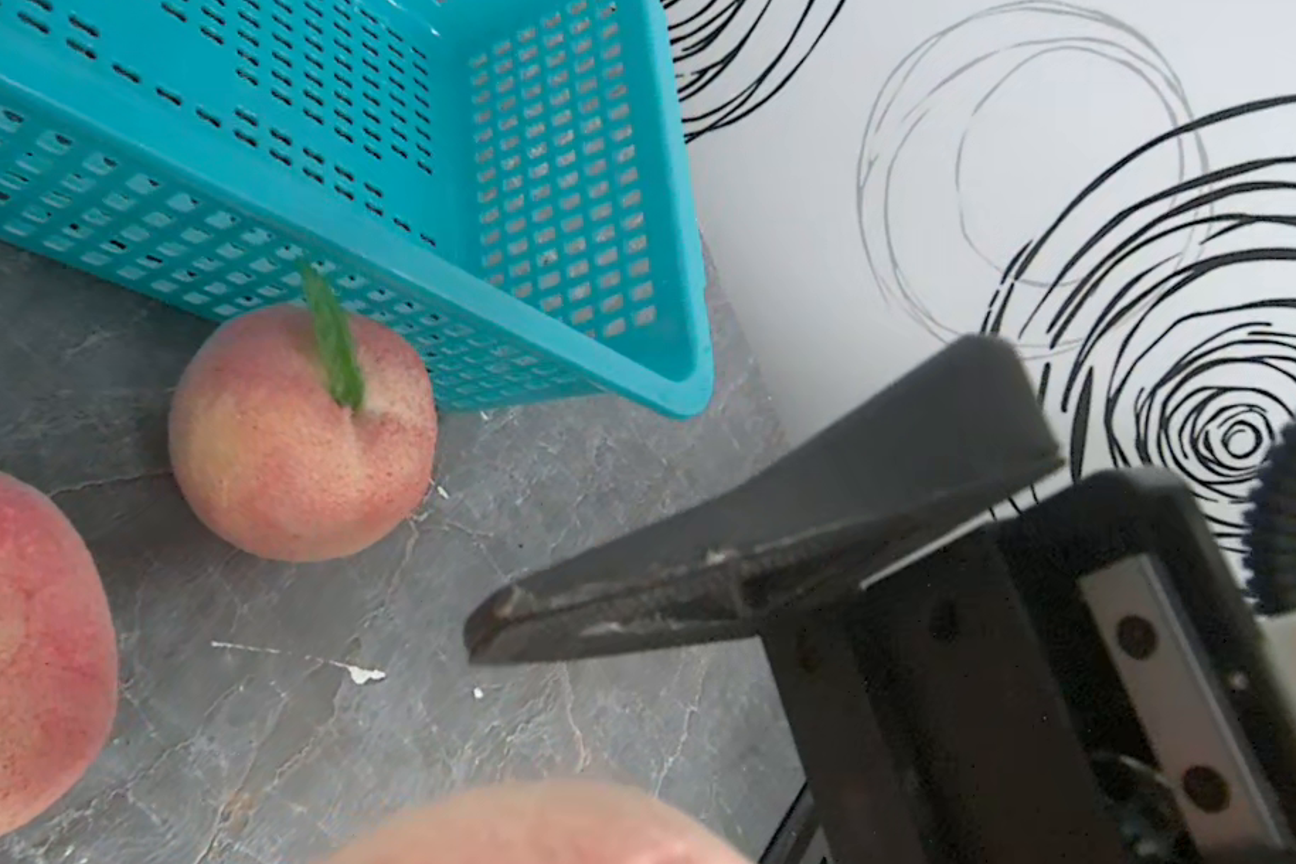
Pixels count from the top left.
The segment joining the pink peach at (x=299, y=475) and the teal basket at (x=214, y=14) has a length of 207 millimetres.
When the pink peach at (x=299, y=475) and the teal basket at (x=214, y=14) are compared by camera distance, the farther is the teal basket.
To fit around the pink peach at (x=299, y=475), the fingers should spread 76 millimetres.
